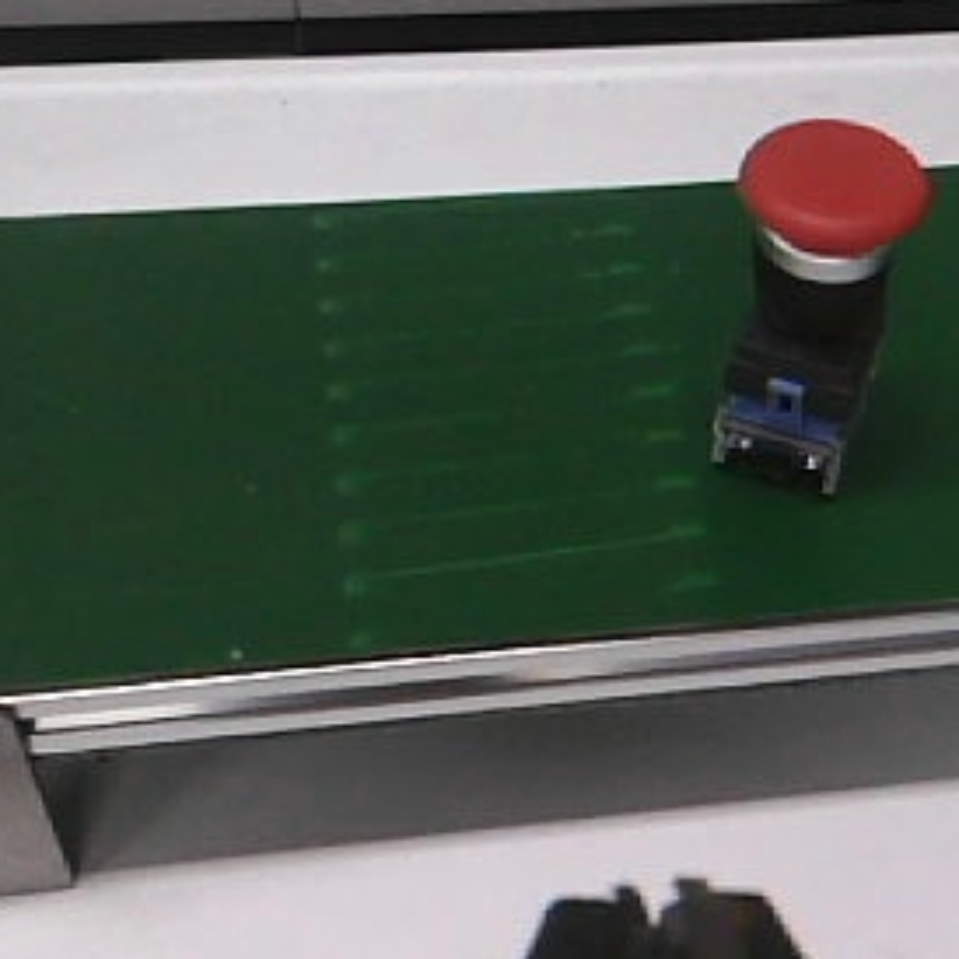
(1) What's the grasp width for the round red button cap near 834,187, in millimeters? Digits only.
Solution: 37
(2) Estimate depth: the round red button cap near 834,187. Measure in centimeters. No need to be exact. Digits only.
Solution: 34
